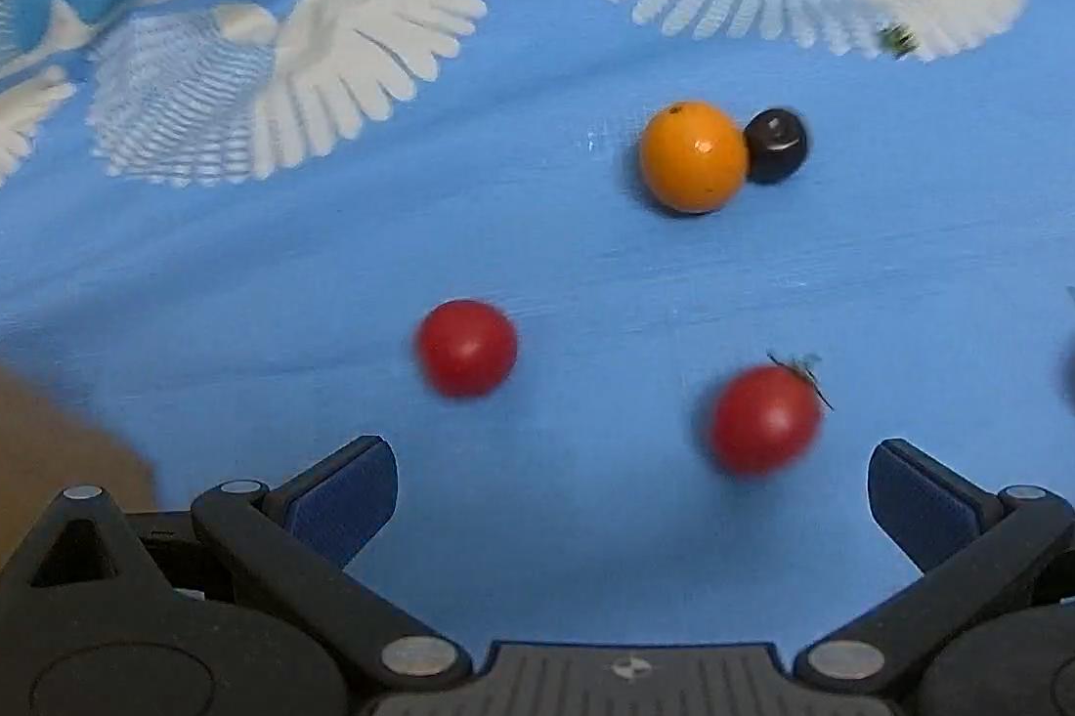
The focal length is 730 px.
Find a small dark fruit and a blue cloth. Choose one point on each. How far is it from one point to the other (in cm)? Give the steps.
Small dark fruit: at (776, 145), depth ~ 25.5 cm
Blue cloth: at (1001, 223), depth ~ 25.4 cm
Difference across the image ~ 9.4 cm
Depth difference = 25.5 - 25.4 = 0.1 cm
Distance = sqrt(difference across the image**2 + depth difference**2) = sqrt(9.4**2 + 0.1**2) = 9.4 cm
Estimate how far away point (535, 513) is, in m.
0.206
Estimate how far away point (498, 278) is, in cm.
25.1
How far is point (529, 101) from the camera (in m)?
0.297
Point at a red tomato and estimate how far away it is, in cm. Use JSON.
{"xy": [465, 347], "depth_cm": 21.7}
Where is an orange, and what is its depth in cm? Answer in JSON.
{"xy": [693, 156], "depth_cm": 24.5}
